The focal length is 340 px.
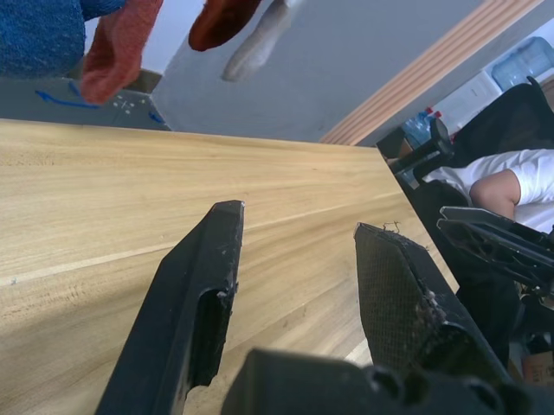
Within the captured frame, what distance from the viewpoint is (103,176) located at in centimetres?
26.4

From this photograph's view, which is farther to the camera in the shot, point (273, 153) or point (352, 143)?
point (352, 143)

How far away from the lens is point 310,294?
311mm

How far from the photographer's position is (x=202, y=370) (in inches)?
2.55

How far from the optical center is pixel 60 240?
0.22 m

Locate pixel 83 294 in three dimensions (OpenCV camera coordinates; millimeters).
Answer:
(-115, 52, 206)

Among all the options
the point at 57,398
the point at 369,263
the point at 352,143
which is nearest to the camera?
the point at 369,263

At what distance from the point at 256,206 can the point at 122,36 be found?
196 mm

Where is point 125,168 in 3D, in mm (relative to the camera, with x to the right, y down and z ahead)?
(-121, -34, 281)

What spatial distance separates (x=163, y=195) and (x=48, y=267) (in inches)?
4.14

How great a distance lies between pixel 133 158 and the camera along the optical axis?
291 millimetres

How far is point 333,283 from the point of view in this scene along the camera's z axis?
33.7 centimetres

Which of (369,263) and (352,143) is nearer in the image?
(369,263)

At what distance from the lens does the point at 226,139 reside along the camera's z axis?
0.39 metres

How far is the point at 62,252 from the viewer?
0.21 metres

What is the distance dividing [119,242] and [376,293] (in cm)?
20.8

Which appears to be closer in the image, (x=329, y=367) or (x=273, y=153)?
(x=329, y=367)

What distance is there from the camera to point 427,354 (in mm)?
61

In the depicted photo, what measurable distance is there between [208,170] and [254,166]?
0.07 meters

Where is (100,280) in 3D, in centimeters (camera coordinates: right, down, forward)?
(-11.0, 4.6, 21.7)

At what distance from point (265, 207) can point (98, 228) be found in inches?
6.40

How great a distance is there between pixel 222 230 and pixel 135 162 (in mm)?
242

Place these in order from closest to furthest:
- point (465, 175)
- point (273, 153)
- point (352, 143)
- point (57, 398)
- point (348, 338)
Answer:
point (57, 398)
point (348, 338)
point (273, 153)
point (352, 143)
point (465, 175)
